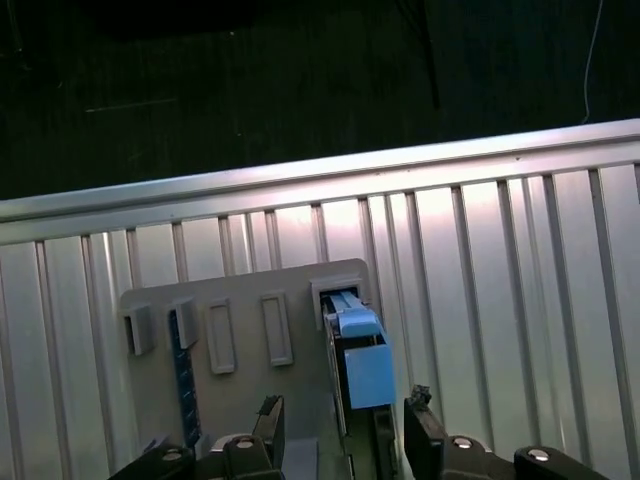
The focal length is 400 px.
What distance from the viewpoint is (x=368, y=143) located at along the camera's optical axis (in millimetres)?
1121

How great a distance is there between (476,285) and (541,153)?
12.6cm

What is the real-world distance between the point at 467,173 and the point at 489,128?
0.921 meters

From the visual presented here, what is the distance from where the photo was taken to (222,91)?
111.6 cm

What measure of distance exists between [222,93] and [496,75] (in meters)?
0.790

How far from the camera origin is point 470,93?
3.720 ft

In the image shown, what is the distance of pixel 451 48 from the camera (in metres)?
1.136

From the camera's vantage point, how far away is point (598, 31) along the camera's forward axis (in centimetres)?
116.5

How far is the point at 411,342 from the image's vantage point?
334 mm

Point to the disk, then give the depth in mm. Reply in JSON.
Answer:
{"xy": [359, 354], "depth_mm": 176}

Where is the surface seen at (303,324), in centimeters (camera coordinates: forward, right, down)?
(32.3, -1.2, 6.4)

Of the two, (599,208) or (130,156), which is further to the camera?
(130,156)

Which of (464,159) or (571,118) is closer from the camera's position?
(464,159)

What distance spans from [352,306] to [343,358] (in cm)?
4.5

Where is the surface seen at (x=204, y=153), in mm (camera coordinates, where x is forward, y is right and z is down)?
(1117, -322, -260)

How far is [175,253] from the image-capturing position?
1.092 feet

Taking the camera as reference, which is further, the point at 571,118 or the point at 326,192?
the point at 571,118

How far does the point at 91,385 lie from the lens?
12.99 inches
